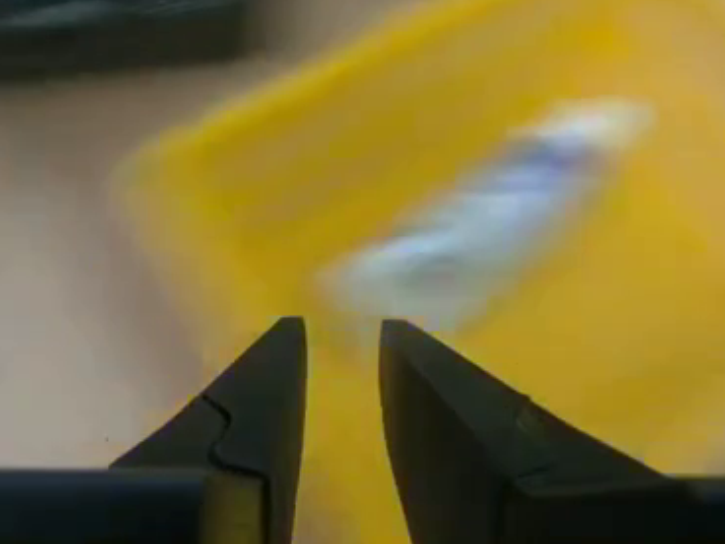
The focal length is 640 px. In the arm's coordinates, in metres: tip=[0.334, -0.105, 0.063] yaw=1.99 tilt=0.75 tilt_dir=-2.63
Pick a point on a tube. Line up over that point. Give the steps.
Tube: at (485, 209)
Spot straight below the gripper: (353, 399)
Gap right in the picture ≈ 0.038 m
Gap up in the picture ≈ 0.048 m
Picture right, in the arm's axes = (cos(yaw), sin(yaw)) = (cos(1.99), sin(1.99)) = (-0.407, 0.913)
Picture up, in the arm's axes = (-sin(yaw), cos(yaw)) = (-0.913, -0.407)
Move = gap right * picture right + gap up * picture up = 0.038 * (-0.407, 0.913) + 0.048 * (-0.913, -0.407) = (-0.059, 0.015) m
Goal = tip + move = (0.334, -0.105) + (-0.059, 0.015) = (0.275, -0.090) m
Length of the move = sqrt((-0.059)^2 + 0.015^2) = 0.061 m
Lined up before moving (within 0.02 m)? 0.061 >= 0.02, so no
